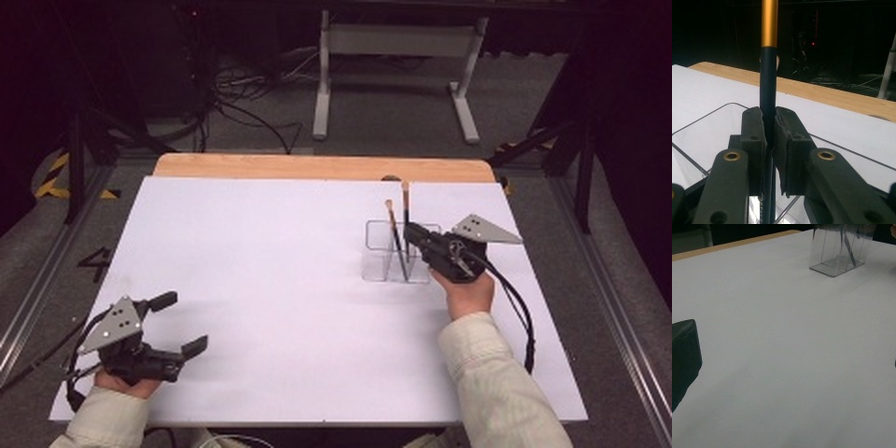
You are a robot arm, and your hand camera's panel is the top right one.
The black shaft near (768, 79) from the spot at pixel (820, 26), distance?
About 1921 millimetres.

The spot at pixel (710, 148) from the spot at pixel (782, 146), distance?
About 92 millimetres.

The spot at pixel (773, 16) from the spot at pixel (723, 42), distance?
About 1365 millimetres.

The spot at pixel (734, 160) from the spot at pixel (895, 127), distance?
About 290 millimetres.

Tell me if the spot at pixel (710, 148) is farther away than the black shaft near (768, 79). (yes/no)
Yes

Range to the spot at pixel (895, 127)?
Depth: 303 millimetres.

